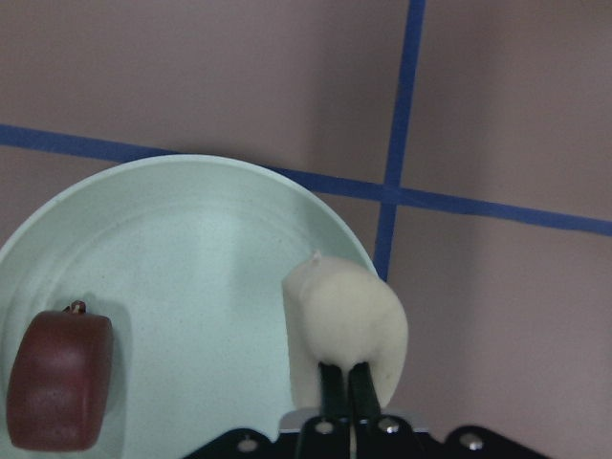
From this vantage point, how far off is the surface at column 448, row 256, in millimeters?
261 mm
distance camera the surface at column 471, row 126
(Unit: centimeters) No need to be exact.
26 cm
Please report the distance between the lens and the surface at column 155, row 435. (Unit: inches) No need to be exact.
9 in
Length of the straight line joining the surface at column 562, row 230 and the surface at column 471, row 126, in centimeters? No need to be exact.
9 cm
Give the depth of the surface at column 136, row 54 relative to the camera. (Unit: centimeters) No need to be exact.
22 cm
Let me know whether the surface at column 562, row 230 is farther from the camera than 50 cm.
no
